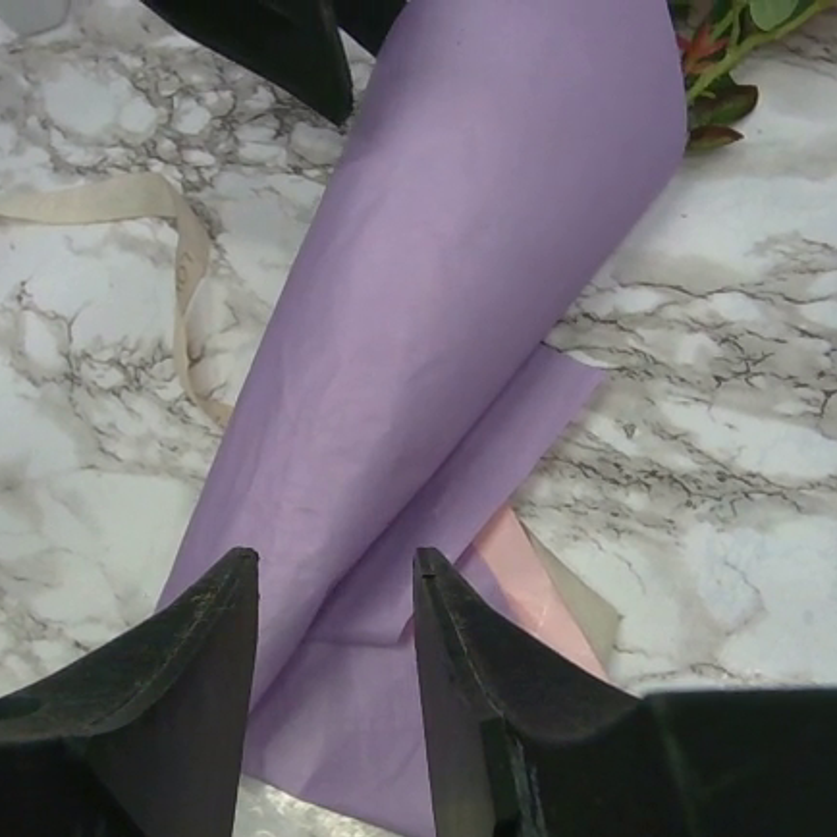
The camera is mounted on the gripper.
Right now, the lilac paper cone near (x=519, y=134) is 8 in from the gripper tips.
